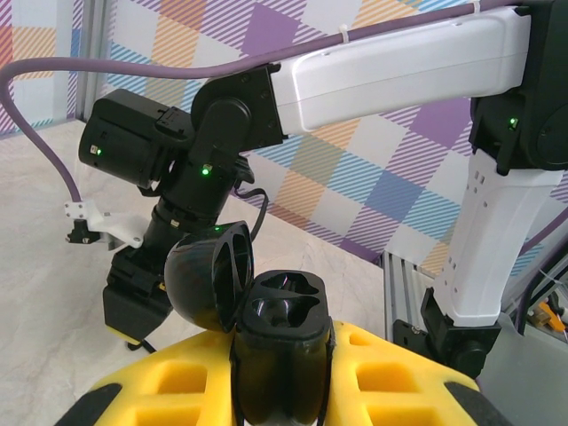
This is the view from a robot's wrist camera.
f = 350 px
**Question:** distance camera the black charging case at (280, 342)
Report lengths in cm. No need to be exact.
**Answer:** 6cm

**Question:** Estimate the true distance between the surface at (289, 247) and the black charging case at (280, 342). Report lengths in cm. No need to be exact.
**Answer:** 58cm

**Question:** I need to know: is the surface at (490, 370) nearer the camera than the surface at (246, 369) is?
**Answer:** no

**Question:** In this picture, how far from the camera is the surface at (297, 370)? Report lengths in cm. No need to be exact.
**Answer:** 7cm

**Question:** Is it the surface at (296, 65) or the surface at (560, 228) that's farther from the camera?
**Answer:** the surface at (560, 228)

